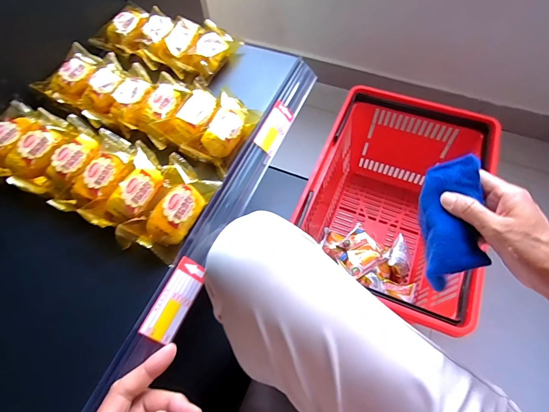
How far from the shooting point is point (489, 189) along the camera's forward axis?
0.35 meters

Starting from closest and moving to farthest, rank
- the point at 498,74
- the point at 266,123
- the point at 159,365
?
1. the point at 159,365
2. the point at 266,123
3. the point at 498,74

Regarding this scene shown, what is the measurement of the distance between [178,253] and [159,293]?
0.164 feet

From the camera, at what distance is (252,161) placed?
0.48m

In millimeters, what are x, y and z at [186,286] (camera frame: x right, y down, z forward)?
(-104, 95, 389)

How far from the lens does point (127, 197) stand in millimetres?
390

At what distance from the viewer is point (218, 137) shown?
0.43 m

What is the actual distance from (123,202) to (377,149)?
66.0 cm

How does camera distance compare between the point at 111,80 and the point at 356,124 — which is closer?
the point at 111,80

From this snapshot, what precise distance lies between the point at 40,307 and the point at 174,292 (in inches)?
12.67

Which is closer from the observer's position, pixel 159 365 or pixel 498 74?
pixel 159 365

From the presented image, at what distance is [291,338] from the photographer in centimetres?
31.7

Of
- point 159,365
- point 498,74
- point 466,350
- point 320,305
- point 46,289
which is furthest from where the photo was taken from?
point 498,74

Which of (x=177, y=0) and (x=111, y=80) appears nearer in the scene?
(x=111, y=80)

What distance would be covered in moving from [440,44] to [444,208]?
91.3cm

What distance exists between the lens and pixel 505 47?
3.046ft

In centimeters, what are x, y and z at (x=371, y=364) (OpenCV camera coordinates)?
(9.6, 15.7, 32.6)

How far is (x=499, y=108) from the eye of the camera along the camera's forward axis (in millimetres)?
996

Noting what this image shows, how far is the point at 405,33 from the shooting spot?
106.9 centimetres

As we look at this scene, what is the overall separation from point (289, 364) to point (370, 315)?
101 millimetres

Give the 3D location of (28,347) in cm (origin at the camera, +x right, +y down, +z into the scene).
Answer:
(-37.9, 21.8, 50.8)

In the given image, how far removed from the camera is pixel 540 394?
0.64 metres

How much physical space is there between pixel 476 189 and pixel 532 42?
0.81 metres
